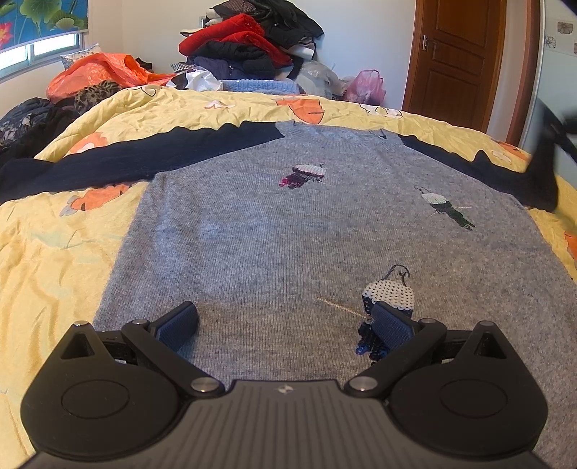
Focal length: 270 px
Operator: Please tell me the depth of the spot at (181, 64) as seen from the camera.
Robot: ~1297 mm
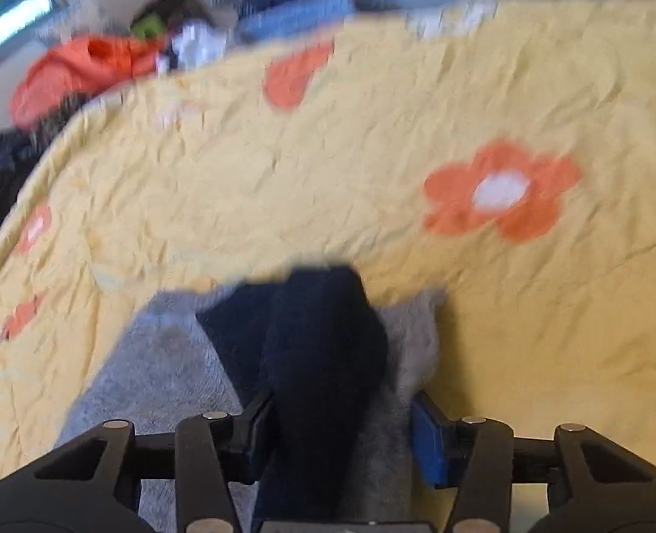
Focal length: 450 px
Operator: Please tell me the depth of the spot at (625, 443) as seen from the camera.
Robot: ~137 mm
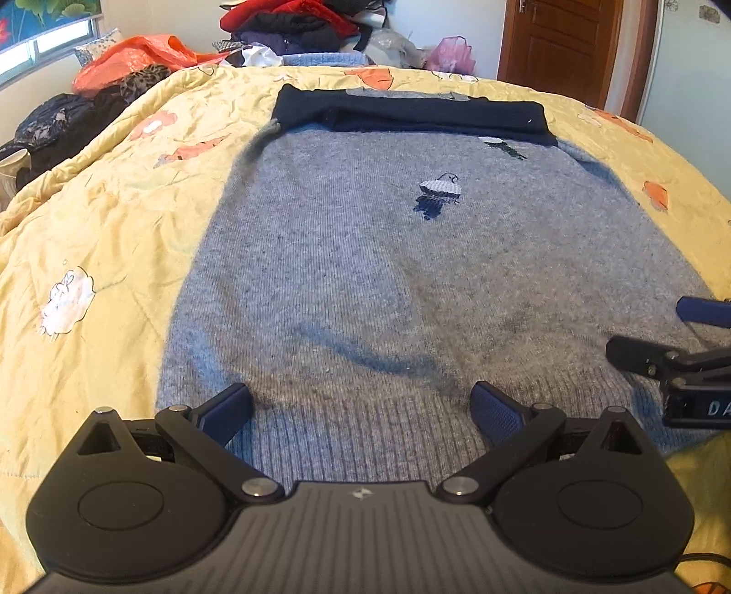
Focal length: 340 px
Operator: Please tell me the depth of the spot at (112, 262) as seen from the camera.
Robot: ~207 mm
